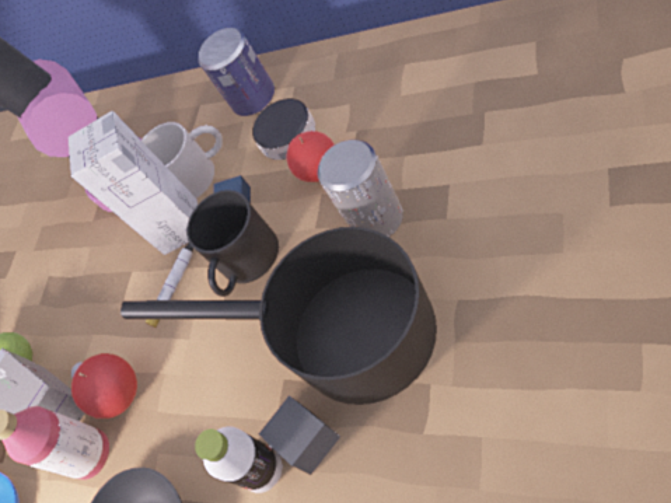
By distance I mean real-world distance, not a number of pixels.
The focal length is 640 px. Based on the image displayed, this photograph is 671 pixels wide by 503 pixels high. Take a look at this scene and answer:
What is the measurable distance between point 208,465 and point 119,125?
416mm

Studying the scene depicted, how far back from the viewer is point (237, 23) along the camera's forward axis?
1.109m

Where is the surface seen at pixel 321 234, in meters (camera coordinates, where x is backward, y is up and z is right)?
(-0.699, 0.018, -0.016)

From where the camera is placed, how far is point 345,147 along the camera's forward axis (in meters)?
0.709

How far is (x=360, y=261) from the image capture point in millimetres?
750

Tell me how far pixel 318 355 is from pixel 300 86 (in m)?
0.427

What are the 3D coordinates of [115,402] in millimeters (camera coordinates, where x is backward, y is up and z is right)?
(-744, -183, -266)

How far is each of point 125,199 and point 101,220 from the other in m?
0.216

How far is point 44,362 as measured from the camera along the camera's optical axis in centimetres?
87.7

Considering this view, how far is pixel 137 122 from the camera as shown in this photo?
41.57 inches

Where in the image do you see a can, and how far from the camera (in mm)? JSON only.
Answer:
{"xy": [360, 187], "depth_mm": 688}

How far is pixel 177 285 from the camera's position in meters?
0.853

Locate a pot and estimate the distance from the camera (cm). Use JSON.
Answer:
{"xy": [332, 314], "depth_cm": 75.2}

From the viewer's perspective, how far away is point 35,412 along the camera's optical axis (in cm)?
68.5

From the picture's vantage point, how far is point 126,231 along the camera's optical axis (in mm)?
943
